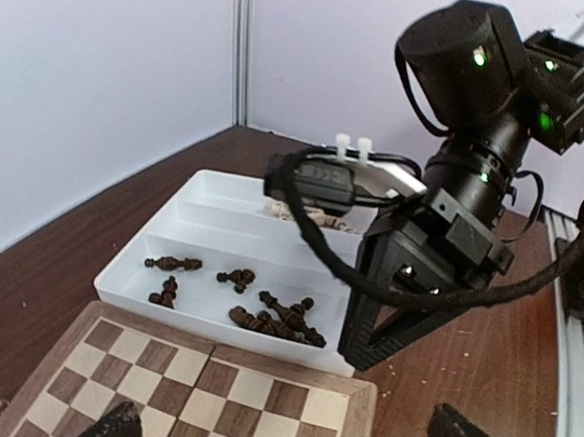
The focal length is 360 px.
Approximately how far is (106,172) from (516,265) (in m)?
0.689

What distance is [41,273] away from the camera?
0.383 metres

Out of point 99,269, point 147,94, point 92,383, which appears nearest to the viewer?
point 92,383

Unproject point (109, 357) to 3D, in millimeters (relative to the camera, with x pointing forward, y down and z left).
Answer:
(275, 120, 160)

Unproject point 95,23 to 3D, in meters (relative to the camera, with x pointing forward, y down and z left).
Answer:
(0.464, -0.315, 0.307)

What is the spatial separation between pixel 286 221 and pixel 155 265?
0.554ft

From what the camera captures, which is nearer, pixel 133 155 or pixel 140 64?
pixel 140 64

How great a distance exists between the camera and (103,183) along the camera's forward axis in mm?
584

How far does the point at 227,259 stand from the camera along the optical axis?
0.399 meters

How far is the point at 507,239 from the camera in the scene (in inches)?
20.60

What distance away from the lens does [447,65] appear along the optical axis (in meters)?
0.170

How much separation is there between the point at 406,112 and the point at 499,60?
0.542 metres

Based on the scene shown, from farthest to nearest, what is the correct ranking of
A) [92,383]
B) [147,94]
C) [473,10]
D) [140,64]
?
[147,94] → [140,64] → [92,383] → [473,10]

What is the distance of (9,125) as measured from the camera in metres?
0.396

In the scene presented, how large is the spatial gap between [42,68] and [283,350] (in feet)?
1.643

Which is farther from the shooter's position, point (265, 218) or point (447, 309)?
point (265, 218)

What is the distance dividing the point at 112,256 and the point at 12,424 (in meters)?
0.252

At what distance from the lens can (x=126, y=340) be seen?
0.292m

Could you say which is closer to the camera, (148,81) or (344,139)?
(344,139)

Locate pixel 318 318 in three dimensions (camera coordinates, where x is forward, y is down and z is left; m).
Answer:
(0.360, 0.102, -0.028)

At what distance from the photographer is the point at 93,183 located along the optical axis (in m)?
0.566

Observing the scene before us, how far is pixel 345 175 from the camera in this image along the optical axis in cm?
20.5

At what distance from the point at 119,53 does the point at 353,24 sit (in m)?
0.446
